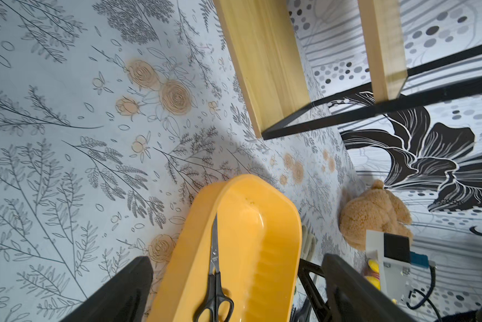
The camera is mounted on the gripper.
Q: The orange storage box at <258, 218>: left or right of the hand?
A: Right.
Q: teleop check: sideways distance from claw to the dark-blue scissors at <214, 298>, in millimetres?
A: Left 22 mm.
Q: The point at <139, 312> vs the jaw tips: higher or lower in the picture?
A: Lower.
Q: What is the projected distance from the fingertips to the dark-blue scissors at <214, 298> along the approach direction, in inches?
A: About 2.6 in.
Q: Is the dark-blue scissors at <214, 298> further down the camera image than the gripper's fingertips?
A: Yes.
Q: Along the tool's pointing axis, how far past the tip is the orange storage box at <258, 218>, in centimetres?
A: About 16.0 cm.
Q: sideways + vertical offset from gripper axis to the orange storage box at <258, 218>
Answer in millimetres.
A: Right 40 mm, down 124 mm.
